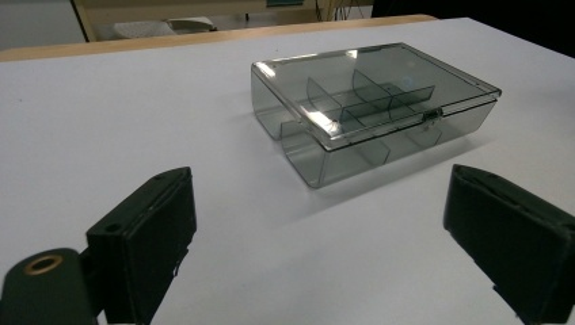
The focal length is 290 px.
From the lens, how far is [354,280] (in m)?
0.167

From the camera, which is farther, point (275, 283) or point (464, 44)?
point (464, 44)

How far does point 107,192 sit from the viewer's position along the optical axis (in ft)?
0.646

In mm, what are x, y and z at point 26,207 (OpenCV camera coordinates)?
(-163, 29, 183)

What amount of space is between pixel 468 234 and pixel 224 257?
0.129 m

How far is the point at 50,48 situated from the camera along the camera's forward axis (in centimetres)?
39.1

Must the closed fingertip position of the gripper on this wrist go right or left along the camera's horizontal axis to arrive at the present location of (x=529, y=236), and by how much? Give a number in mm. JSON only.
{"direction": "right", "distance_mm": 43}

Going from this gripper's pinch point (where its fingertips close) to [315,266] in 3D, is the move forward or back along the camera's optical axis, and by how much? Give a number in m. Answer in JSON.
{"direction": "forward", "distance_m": 0.059}

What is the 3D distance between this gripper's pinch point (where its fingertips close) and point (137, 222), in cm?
6.6

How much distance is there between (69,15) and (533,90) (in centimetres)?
140.5

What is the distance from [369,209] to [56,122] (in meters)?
0.265

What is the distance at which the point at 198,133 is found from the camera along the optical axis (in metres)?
0.253

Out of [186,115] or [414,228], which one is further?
[186,115]

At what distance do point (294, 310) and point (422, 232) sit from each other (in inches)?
4.01

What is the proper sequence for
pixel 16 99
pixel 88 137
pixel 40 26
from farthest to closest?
pixel 40 26, pixel 16 99, pixel 88 137

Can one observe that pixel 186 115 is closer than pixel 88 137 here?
No

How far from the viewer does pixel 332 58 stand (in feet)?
0.947

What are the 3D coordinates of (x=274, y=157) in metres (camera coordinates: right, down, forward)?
(-0.009, -0.003, 0.238)

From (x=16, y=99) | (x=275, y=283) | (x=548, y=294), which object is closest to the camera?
(x=548, y=294)

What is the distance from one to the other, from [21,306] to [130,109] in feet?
0.833

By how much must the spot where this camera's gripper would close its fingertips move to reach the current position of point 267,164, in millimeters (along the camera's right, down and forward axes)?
(-25, -5, 120)

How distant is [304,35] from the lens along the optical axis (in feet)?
1.474

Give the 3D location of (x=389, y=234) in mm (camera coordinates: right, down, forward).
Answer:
(68, 48, 192)

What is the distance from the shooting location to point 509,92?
14.40 inches

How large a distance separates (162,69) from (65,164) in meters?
0.160

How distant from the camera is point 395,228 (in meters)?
0.196

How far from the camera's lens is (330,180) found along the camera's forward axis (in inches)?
8.61
